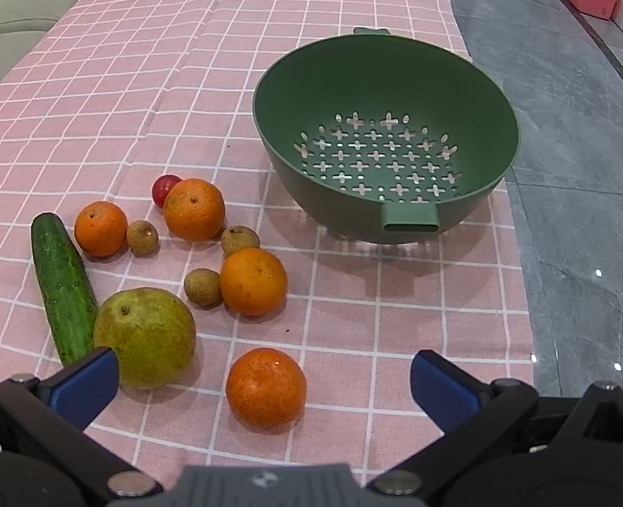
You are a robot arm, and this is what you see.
> Checking: how far is the point at (319, 70) from my camera right now? No need to be exact. Say it as you would aloud.
Thirty-seven centimetres.
> Checking: how far is the point at (389, 290) from my camera right now? No need to be exact. Say it as you would aloud.
Thirty-two centimetres.
> Checking: how far is the cherry tomato at (164, 187) from my camera right now? No need to be exact. Say it as you would aloud.
Thirty-five centimetres.
> Checking: how far is the point at (351, 117) from my camera right now? No need to be exact. Say it as you would aloud.
Forty-one centimetres.
> Checking: how far is the point at (93, 85) from my camera right now? No need to be exact. Say it as you would aloud.
Forty-seven centimetres.
> Checking: how far is the point at (364, 379) from my camera right now? No need to be exact. Say it as you would aloud.
Twenty-eight centimetres.
